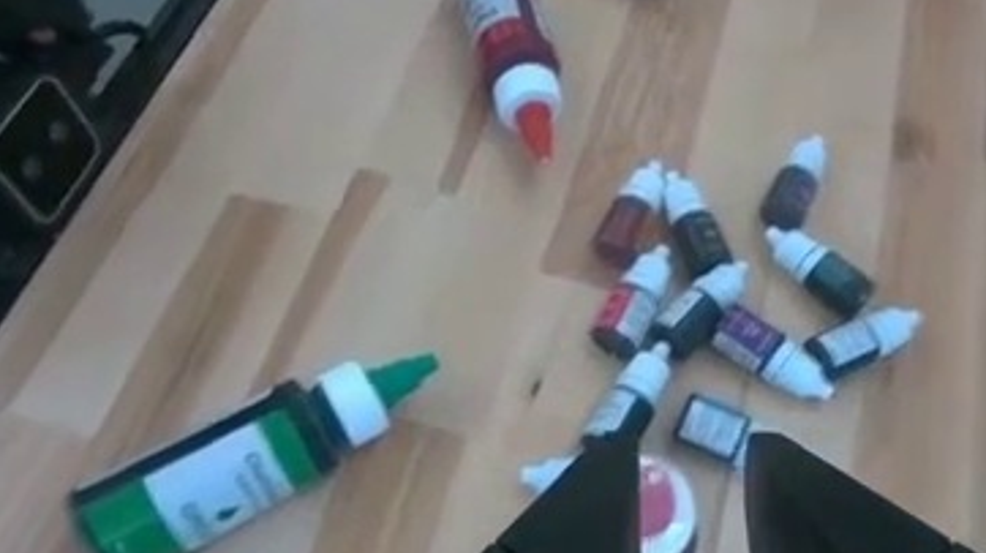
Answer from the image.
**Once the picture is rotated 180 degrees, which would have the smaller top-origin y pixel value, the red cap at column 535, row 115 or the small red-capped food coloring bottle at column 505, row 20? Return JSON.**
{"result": "the red cap"}

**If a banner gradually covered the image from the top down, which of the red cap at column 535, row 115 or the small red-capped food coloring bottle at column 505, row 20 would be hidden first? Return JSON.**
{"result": "the small red-capped food coloring bottle"}

